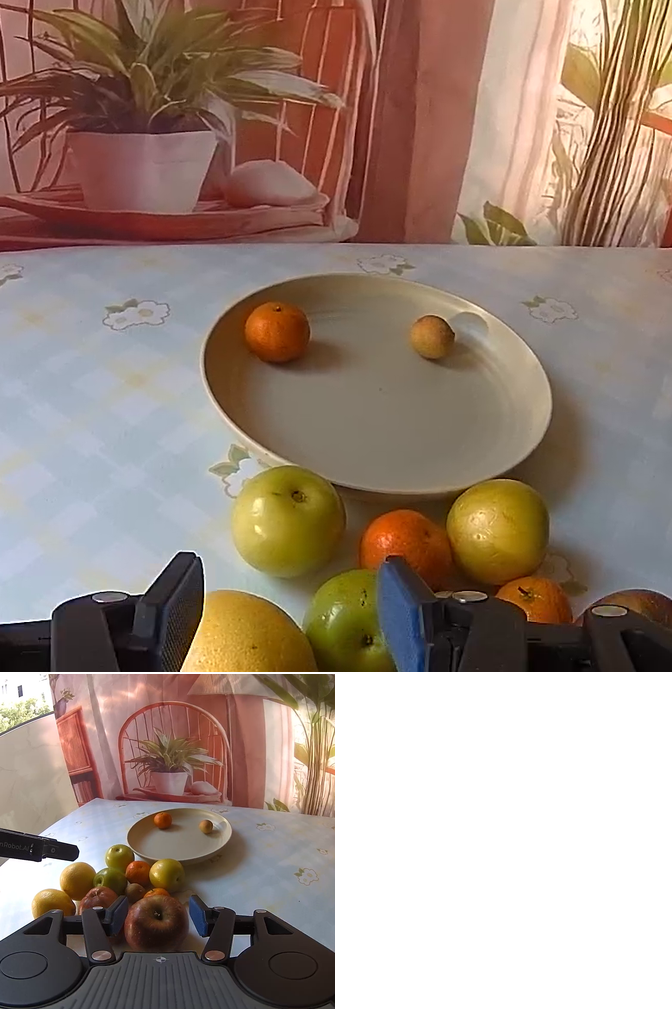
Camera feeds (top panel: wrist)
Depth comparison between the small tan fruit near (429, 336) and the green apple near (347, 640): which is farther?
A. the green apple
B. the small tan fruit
B
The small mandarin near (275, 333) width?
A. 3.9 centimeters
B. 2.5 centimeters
A
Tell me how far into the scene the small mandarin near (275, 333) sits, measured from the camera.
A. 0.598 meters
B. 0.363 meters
B
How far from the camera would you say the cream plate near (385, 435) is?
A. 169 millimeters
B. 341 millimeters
B
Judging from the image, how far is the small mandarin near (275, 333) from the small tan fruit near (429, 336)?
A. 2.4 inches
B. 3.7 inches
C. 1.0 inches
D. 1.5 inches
B
